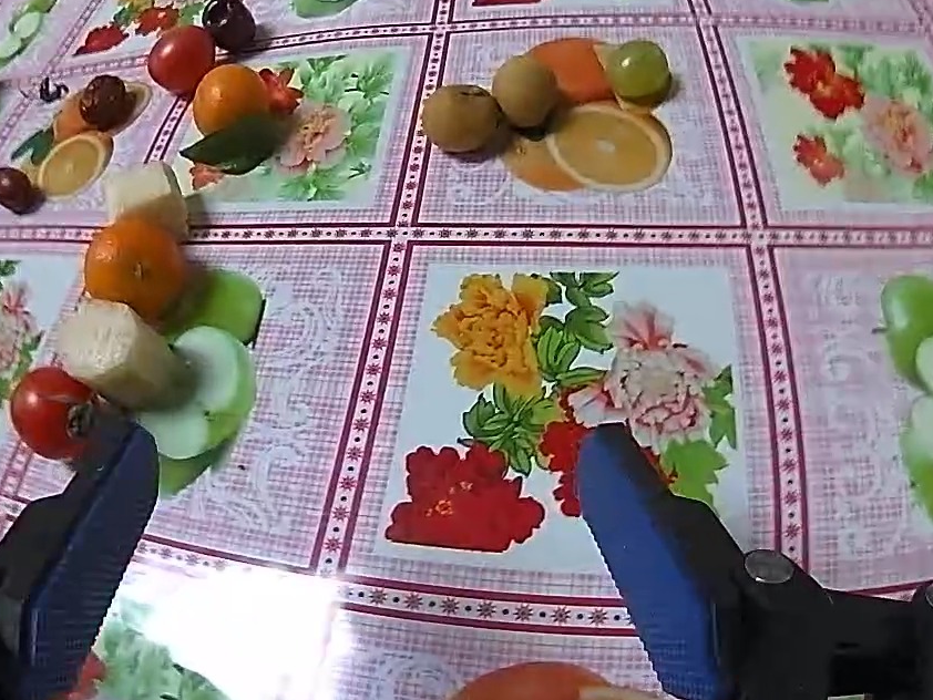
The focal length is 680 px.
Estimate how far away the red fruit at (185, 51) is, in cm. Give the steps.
Actual span ~ 3.4 cm
Edge pixels: (160, 86), (203, 29)
Apparent span = sqrt((203 - 160)**2 + (86 - 29)**2) = 71 px
Distance = focal length * actual span / apparent span = 680 * 3.4 / 71 = 32.6 cm
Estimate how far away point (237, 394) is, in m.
0.213
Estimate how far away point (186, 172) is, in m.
0.287
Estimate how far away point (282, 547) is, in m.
0.177
